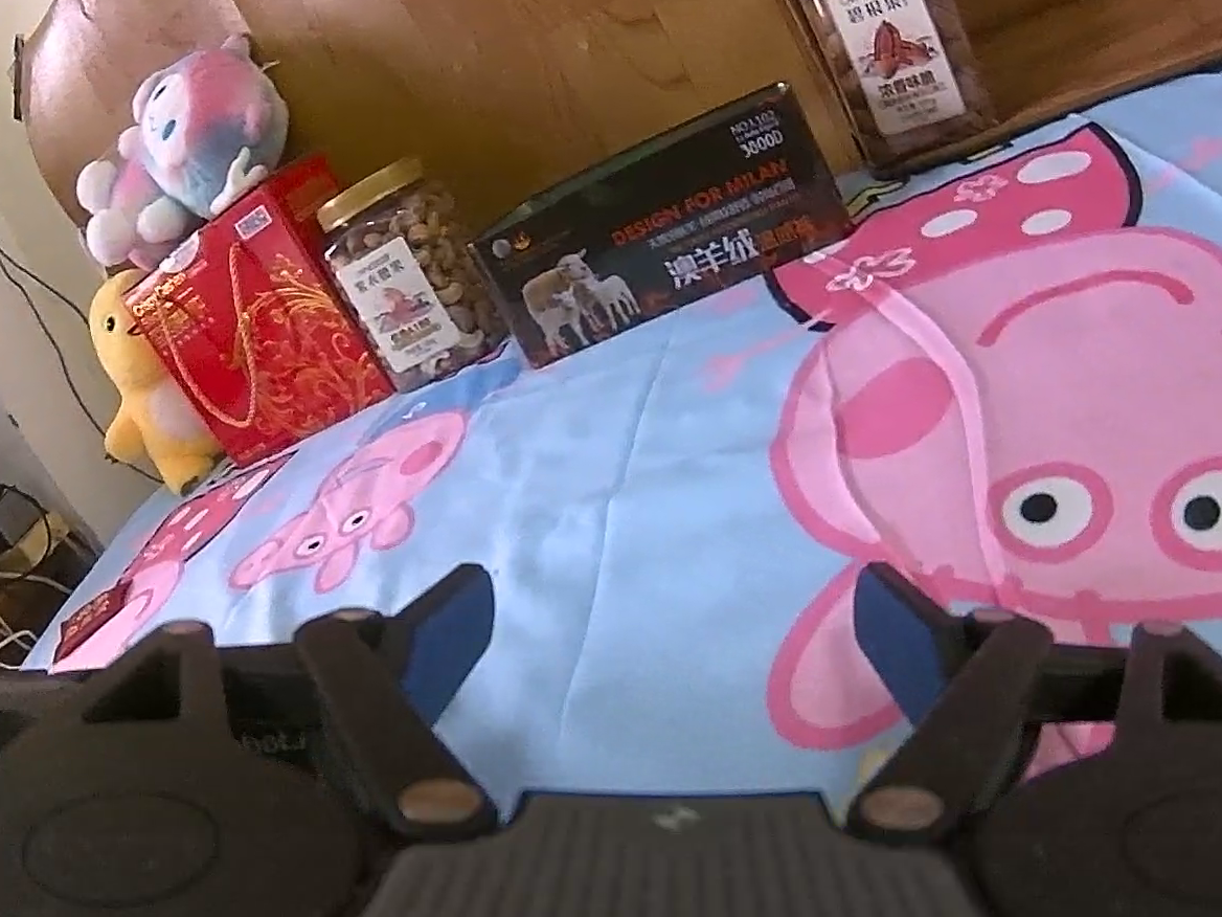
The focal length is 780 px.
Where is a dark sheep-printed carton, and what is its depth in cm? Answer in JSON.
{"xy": [728, 195], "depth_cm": 39.7}
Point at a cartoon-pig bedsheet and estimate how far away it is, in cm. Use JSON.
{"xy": [1187, 356], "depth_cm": 19.1}
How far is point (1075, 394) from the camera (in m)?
0.21
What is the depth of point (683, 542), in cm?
24.2
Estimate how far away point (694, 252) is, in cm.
41.3
